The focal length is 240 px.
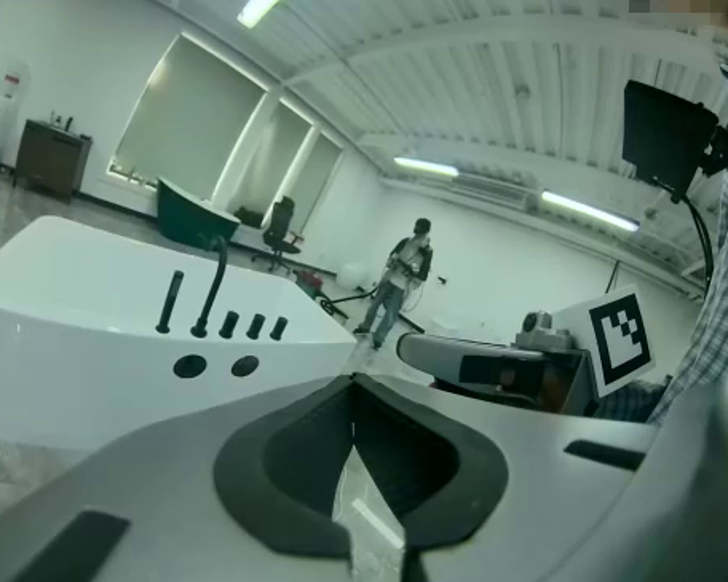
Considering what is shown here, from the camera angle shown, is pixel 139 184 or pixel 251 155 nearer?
pixel 139 184

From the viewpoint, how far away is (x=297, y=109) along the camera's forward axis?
3274 mm

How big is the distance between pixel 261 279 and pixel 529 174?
352.3 cm

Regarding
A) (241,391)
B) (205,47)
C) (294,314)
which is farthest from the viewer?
(205,47)

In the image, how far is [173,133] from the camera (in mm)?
2318

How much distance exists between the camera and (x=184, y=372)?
660 mm

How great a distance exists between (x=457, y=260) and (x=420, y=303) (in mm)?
1069

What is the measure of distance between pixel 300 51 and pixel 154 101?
6.951 ft

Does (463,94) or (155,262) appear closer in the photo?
(155,262)

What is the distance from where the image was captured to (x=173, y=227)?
8.100ft

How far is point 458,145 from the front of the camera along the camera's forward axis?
111.63 inches

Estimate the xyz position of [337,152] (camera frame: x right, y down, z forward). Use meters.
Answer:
(-0.493, -2.730, 4.238)

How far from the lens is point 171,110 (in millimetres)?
2131

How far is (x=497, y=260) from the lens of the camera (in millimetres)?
3908

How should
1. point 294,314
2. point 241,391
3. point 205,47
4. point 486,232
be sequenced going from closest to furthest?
point 241,391 → point 294,314 → point 205,47 → point 486,232

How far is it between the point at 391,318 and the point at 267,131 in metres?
3.471

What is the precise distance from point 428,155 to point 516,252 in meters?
2.202

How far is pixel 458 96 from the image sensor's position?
6.564 feet

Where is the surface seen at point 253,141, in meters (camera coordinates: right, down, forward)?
(-1.757, -2.358, 3.130)

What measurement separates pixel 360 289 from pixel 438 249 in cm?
184.6

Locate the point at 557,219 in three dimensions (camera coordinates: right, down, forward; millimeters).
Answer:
(3230, -1065, 3329)

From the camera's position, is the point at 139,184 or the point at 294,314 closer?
the point at 294,314

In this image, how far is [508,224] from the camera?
3811 mm
